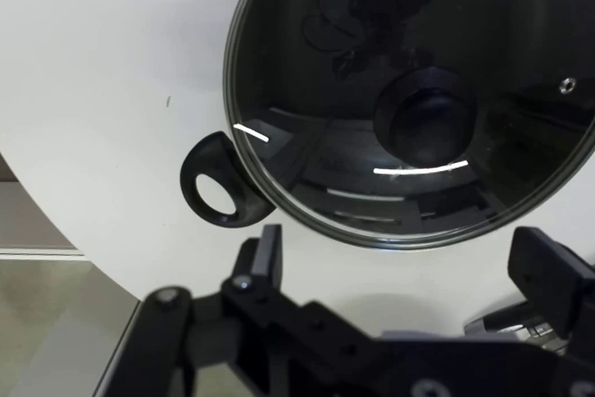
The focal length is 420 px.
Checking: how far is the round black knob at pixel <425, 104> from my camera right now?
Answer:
I'd say 8.3 inches.
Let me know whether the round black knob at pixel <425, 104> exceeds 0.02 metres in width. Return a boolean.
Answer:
true
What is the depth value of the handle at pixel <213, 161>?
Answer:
That's 12.4 inches.
